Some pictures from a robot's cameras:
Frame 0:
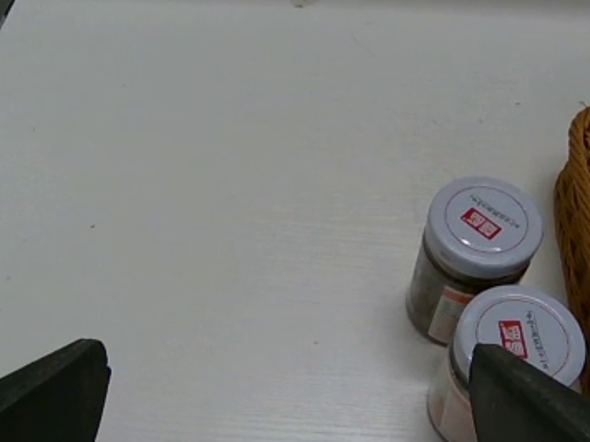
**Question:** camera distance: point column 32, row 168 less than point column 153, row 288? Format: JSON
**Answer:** {"result": false}

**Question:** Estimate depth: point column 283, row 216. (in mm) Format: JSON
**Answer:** {"result_mm": 472}

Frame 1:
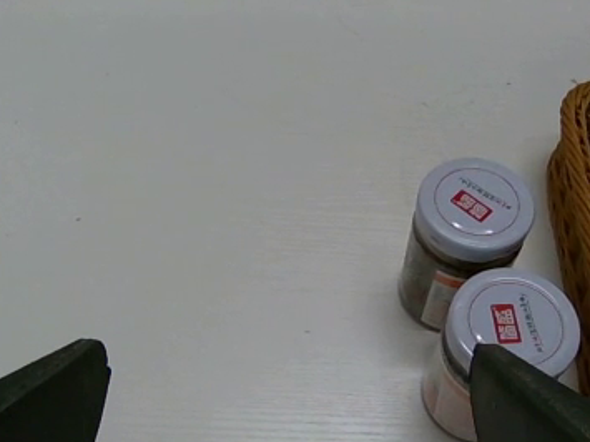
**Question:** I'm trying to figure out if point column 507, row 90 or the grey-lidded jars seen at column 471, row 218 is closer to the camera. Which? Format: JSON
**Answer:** {"result": "grey-lidded jars seen at column 471, row 218"}

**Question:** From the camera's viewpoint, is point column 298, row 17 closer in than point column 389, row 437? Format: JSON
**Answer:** {"result": false}

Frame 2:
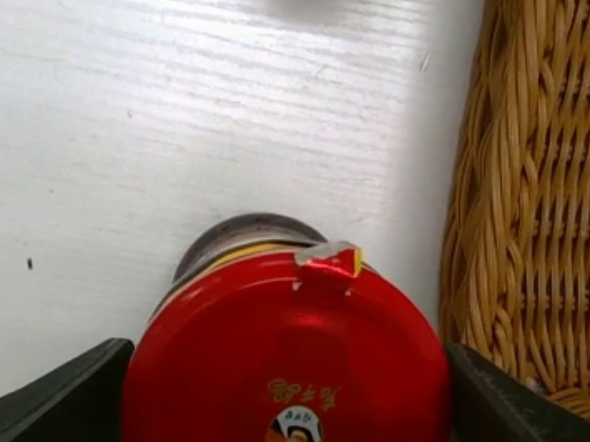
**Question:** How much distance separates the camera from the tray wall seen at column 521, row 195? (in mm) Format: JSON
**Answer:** {"result_mm": 202}

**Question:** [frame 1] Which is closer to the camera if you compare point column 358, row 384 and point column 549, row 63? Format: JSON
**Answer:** {"result": "point column 358, row 384"}

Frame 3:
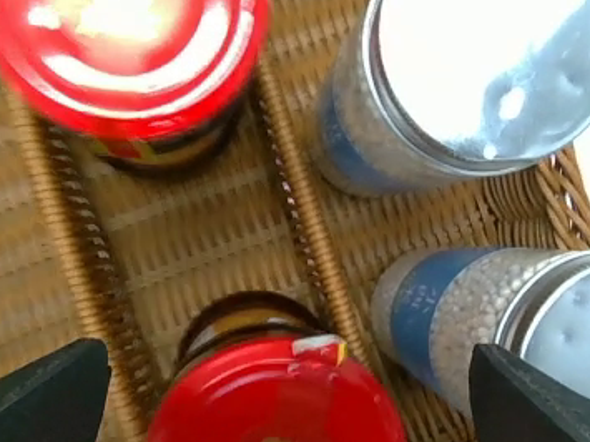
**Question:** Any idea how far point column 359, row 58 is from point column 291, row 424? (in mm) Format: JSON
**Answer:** {"result_mm": 92}

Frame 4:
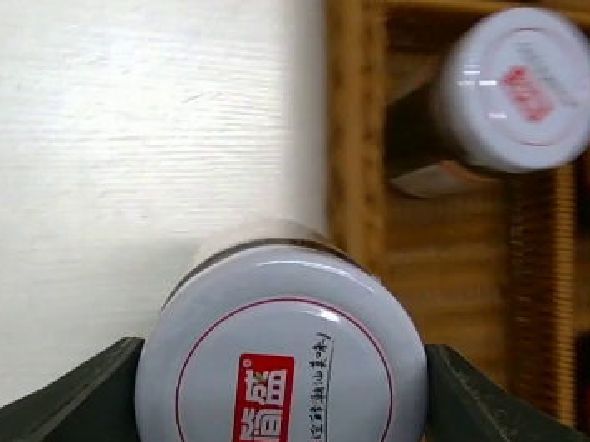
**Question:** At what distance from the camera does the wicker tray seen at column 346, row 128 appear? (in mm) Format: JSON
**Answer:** {"result_mm": 282}

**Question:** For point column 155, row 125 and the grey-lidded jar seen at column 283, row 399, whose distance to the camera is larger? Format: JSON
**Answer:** {"result": "point column 155, row 125"}

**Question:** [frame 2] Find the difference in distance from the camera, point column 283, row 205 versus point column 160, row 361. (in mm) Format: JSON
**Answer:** {"result_mm": 141}

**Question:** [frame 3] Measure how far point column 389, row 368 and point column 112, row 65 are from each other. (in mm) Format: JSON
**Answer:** {"result_mm": 199}

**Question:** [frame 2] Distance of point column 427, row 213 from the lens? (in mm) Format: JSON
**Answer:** {"result_mm": 260}

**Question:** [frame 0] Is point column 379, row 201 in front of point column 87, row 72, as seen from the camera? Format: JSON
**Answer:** {"result": true}

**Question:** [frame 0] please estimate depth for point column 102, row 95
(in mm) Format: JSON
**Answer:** {"result_mm": 552}

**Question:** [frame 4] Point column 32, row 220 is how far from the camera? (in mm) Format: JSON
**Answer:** {"result_mm": 302}

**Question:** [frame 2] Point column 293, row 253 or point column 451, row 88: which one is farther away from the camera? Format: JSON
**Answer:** {"result": "point column 451, row 88"}

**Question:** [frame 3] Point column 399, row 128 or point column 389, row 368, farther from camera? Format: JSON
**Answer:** {"result": "point column 389, row 368"}

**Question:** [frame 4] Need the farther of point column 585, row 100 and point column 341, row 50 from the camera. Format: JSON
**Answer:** {"result": "point column 341, row 50"}

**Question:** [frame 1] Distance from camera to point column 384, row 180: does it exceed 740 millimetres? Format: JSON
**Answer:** {"result": false}

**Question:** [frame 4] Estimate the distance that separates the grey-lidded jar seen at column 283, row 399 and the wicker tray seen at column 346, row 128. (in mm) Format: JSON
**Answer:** {"result_mm": 172}

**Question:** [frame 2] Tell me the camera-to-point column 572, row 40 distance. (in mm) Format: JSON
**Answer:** {"result_mm": 254}

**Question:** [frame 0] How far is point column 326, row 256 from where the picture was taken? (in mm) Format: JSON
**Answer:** {"result_mm": 450}

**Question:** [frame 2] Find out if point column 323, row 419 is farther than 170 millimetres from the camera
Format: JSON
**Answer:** {"result": false}

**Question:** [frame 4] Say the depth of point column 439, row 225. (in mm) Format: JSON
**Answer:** {"result_mm": 340}

